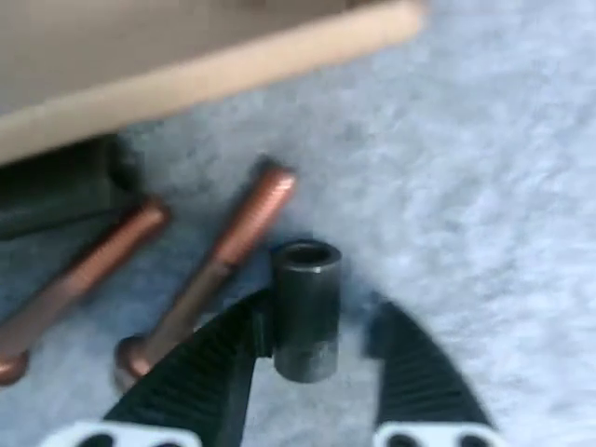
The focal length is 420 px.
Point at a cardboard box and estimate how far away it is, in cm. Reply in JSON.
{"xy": [206, 70], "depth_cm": 4.6}
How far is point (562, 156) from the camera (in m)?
0.101
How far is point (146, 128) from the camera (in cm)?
10.1
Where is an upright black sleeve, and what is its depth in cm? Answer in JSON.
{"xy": [304, 321], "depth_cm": 10.3}
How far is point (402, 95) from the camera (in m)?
0.097
